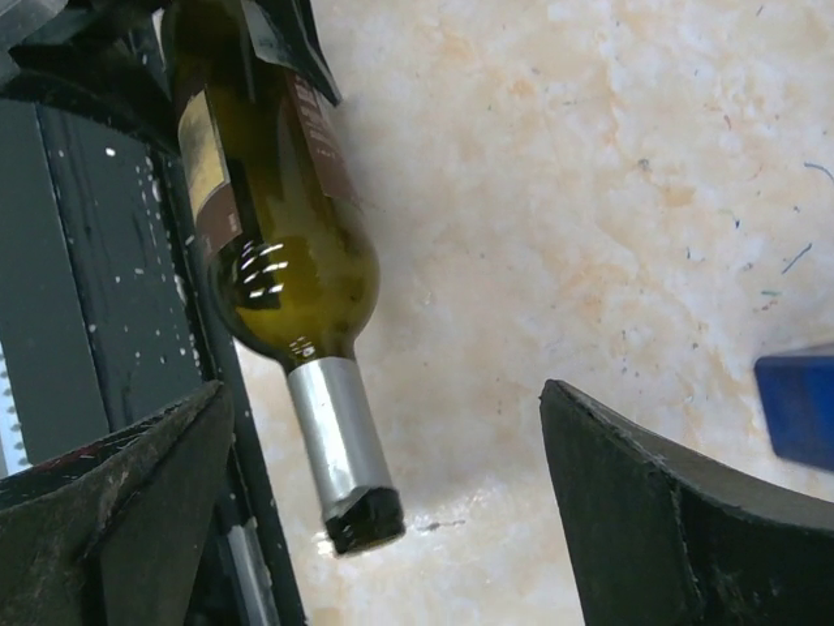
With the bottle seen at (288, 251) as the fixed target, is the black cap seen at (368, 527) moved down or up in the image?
up
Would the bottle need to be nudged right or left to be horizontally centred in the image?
right
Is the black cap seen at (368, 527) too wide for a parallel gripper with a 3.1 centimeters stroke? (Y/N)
N
